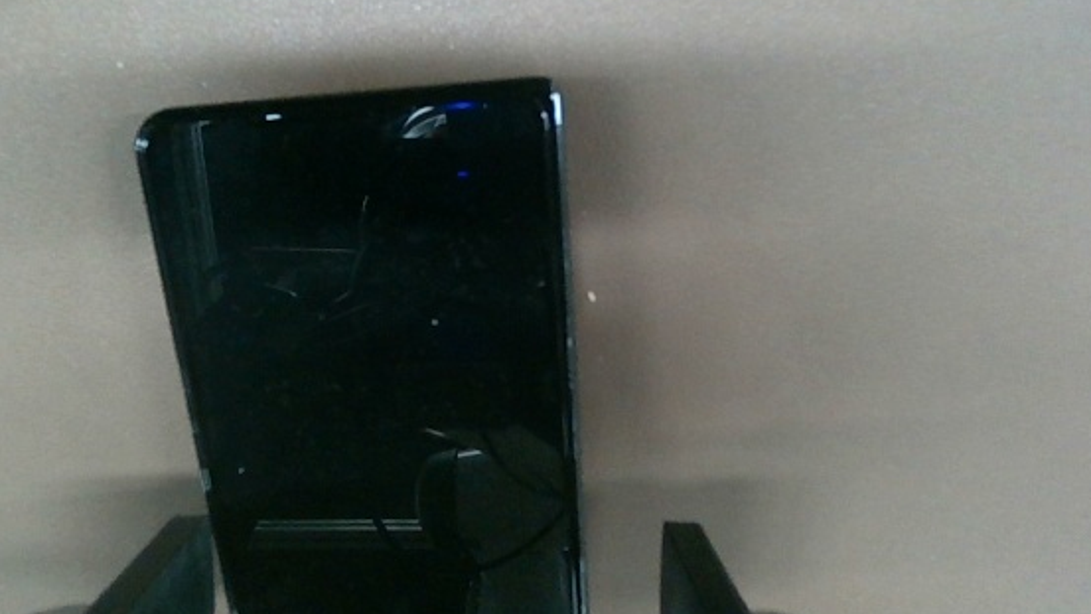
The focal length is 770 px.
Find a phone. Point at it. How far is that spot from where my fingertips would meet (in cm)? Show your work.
Where the fingertips would meet: pixel (444, 539), depth ≈ 16.4 cm
Phone: pixel (363, 247), depth ≈ 12.7 cm
Ahead = object depth - fingertip depth = 12.7 - 16.4 = -3.7 cm
Right of the fingertips ≈ -1.1 cm
Down from the fingertips ≈ -6.2 cm
Straight-line distance = √(ahead² + right² + down²) = √((-3.7)² + (-1.1)² + (-6.2)²) = 7.3 cm
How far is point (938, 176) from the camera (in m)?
0.140
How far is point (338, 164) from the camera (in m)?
0.123
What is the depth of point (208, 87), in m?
0.132
